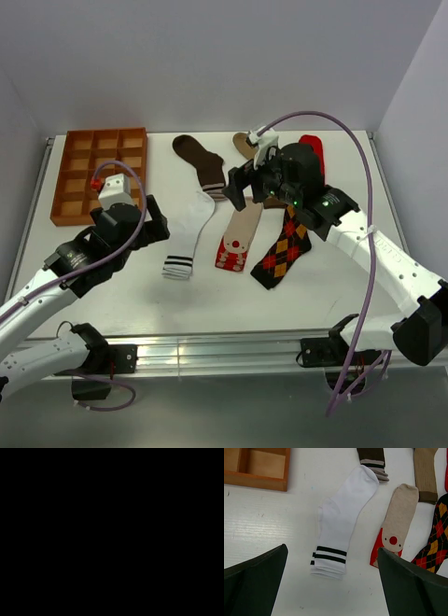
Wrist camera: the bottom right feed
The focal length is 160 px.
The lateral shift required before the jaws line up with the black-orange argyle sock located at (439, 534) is 0.30 meters to the right.
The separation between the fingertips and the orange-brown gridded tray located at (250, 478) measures 0.25 meters.
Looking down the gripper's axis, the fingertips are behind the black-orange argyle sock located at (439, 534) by 0.21 meters.
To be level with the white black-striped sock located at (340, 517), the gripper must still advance 0.19 meters.
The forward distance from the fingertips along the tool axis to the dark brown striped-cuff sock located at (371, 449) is 0.37 meters.
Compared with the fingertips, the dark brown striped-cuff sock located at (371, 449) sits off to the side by 0.09 meters to the right.
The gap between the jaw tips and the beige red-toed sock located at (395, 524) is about 0.31 meters.
